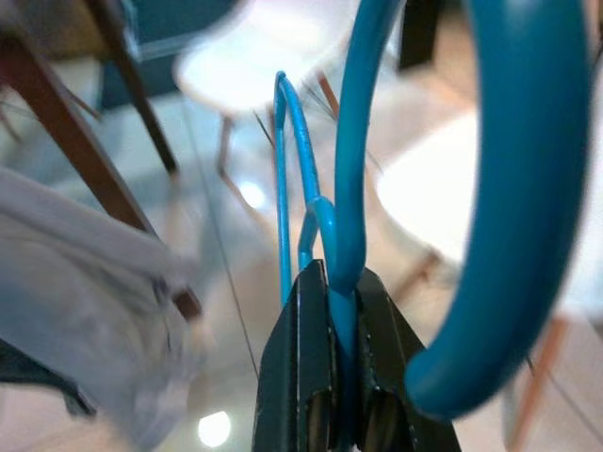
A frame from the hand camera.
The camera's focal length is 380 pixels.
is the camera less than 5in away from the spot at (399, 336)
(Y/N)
Y
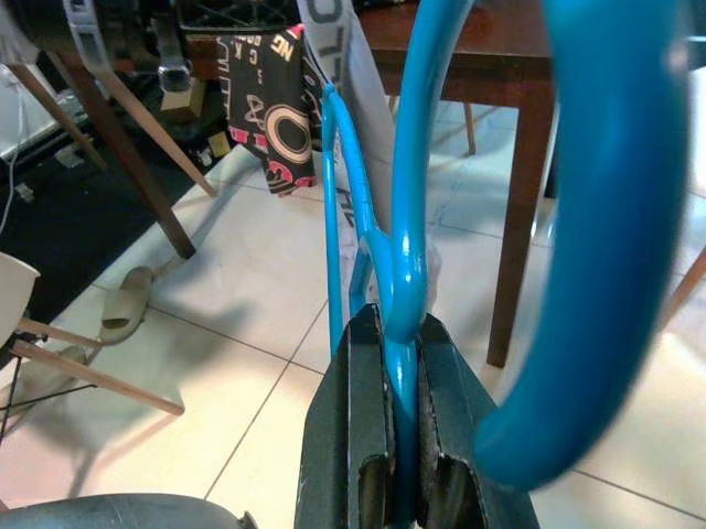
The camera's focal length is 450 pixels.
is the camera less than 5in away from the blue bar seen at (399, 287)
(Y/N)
Y
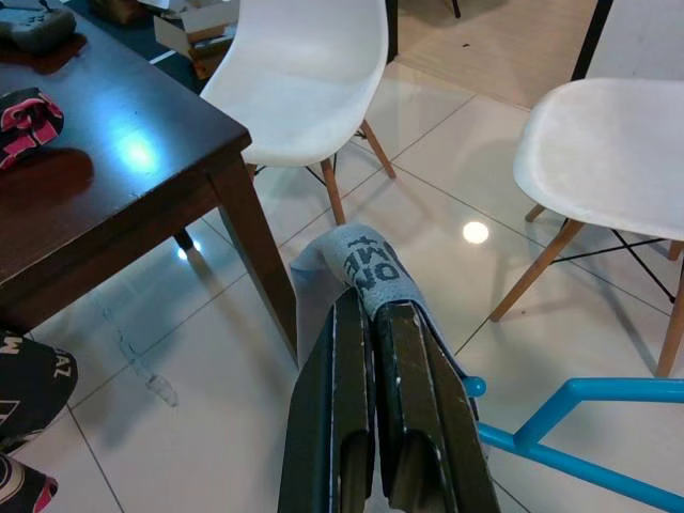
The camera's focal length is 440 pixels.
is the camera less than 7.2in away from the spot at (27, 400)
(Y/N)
N
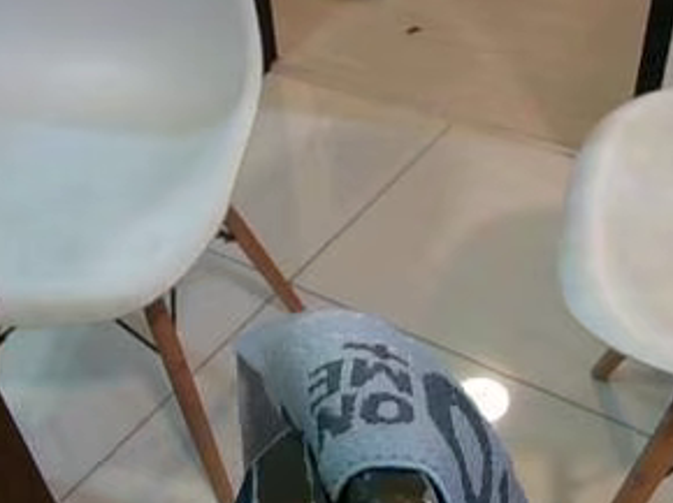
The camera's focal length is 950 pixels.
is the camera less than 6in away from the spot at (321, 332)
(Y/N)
Y
